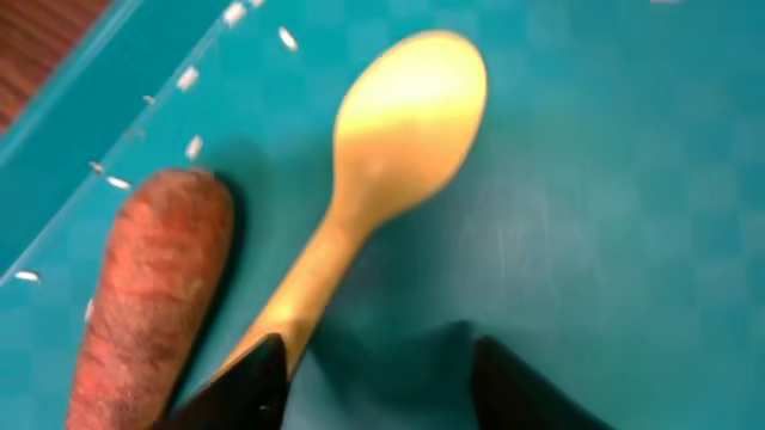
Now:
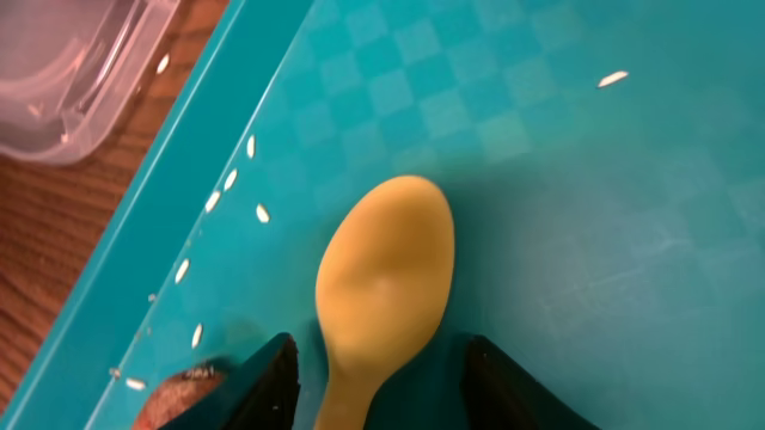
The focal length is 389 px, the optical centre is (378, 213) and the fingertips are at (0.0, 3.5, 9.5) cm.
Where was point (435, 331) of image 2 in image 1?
[441, 187]
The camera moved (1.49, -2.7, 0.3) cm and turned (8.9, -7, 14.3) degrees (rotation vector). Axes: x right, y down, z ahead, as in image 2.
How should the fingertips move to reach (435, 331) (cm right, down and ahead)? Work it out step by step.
In image 1: (441, 187)
Lens distortion: small
Without the rotation = (441, 187) rotated by (-8.9, 7, -14.3) degrees = (489, 226)
Parallax in y = 226 - 331 = -105 px
Pixels from centre = 226 - 213 = 13 px
Depth = (focal length * move down - pixels from centre * move ahead) / parallax = (389 * (-2.7) - 13 * 0.3) / (-105) = (-1050.3 - 3.9) / (-105) = -1054.2 / (-105) = 10.0 cm
Right of the camera = (x - centre x) * depth / focal length = (435 - 378) * 10.0 / 389 = 1.5 cm
Down from the camera = (y - centre y) * depth / focal length = (331 - 213) * 10.0 / 389 = 3.0 cm
From the fingertips = (right, down, depth) - fingertips = (1.5, 3.0, 10.0) - (0.0, 3.5, 9.5) = (1.5, -0.5, 0.5) cm
Is that point where the fingertips would close? maybe
